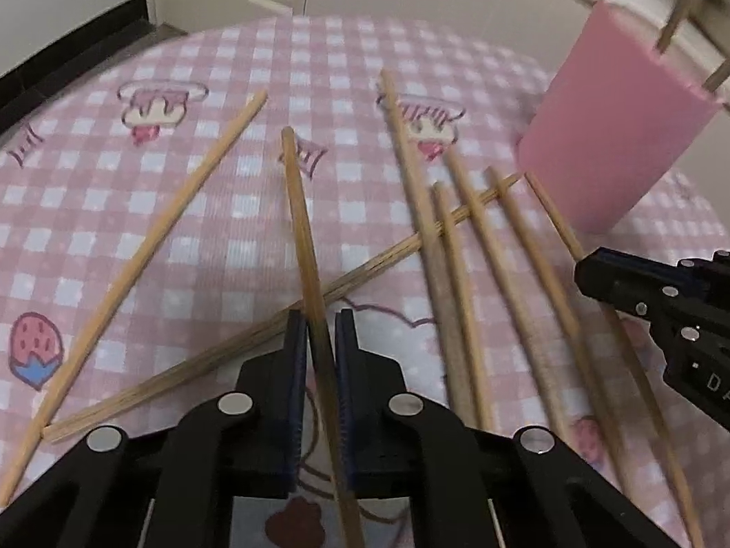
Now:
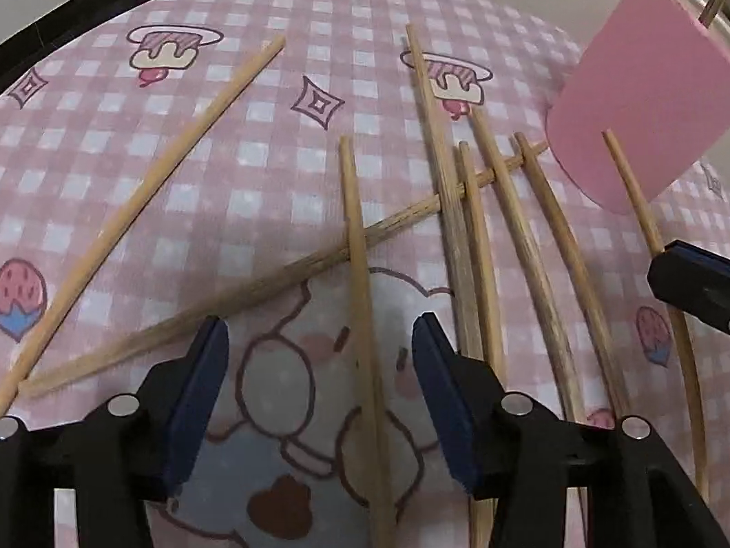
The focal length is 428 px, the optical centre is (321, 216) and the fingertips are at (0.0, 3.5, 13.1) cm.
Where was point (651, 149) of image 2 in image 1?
[616, 171]
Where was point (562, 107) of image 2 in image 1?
[532, 137]
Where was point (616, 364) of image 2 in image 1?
[596, 373]
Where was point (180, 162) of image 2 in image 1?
[178, 217]
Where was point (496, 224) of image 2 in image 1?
[474, 256]
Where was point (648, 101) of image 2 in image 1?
[610, 129]
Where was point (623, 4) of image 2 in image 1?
[582, 40]
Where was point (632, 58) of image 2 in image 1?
[593, 91]
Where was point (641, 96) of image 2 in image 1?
[603, 125]
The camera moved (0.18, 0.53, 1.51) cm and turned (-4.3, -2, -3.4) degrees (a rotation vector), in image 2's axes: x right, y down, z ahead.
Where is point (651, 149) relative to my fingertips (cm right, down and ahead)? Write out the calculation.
Match in image 1: (616, 171)
Lens distortion: too large to triangulate
Depth by eye ≈ 15.1 cm
Right of the camera ≈ 15.1 cm
Down from the camera ≈ -3.0 cm
Offset = (right, down, depth) - fingertips = (15.1, -3.0, 15.1) - (0.0, 3.5, 13.1) = (15.1, -6.5, 2.0) cm
Would closing now pinch that exact spot? no
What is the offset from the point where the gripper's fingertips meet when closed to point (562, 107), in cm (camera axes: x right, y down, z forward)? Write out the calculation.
Match in image 1: (532, 137)
Lens distortion: too large to triangulate
Depth by eye ≈ 19.5 cm
Right of the camera ≈ 12.7 cm
Down from the camera ≈ -5.7 cm
Offset = (right, down, depth) - fingertips = (12.7, -5.7, 19.5) - (0.0, 3.5, 13.1) = (12.7, -9.2, 6.4) cm
Would closing now pinch that exact spot? no
